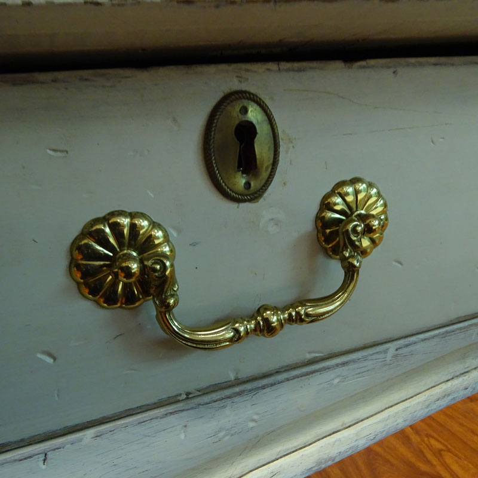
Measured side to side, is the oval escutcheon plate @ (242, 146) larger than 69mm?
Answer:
no
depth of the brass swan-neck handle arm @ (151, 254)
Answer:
26.6cm
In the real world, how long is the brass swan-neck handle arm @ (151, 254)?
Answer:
11.4cm
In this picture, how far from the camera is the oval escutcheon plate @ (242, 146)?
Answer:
27.8cm
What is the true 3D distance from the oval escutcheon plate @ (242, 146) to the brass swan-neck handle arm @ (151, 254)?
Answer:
5.4cm
